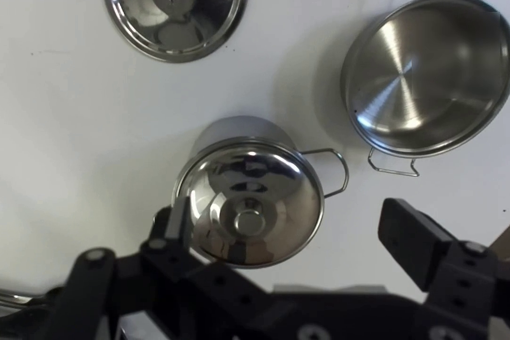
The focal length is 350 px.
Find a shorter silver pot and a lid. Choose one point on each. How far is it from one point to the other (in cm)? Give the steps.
Shorter silver pot: pixel (249, 182), depth ≈ 22.0 cm
Lid: pixel (175, 29), depth ≈ 24.8 cm
Gap across the image ≈ 11.9 cm
Depth gap = 24.8 − 22.0 = 2.8 cm
Total distance = √(gap across the image² + depth gap²) = √(11.9² + 2.8²) = 12.2 cm
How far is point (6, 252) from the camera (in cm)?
33.0
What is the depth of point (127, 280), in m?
0.11
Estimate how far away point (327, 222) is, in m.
0.30
